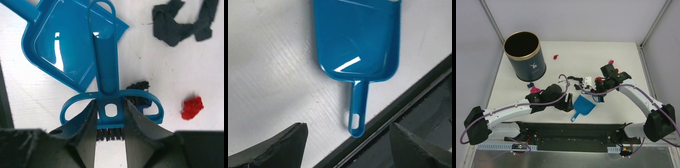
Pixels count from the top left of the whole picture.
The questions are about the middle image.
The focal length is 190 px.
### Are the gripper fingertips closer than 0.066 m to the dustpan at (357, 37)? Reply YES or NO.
NO

